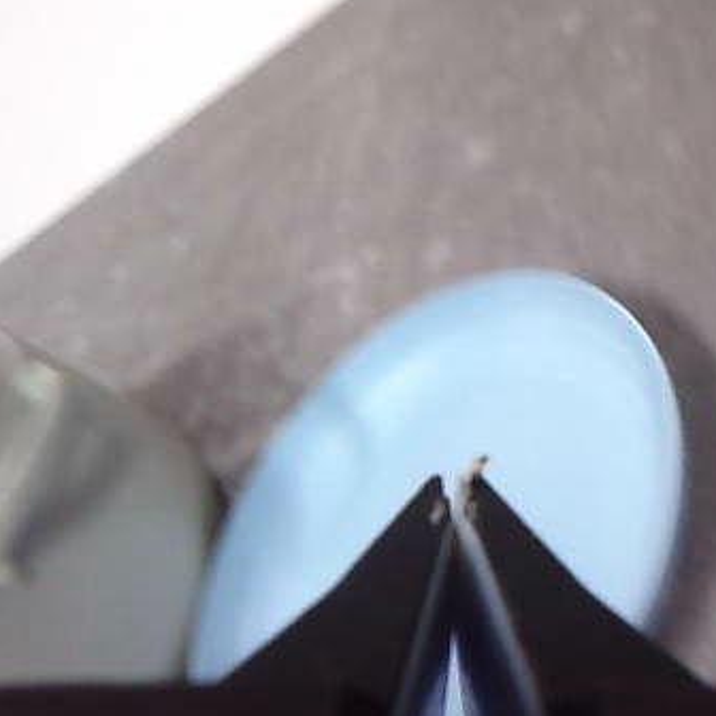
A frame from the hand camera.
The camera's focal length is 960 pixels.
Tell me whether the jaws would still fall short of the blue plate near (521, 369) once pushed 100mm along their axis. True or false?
true

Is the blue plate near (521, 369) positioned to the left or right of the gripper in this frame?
right

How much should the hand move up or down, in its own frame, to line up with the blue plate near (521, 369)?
down: 77mm

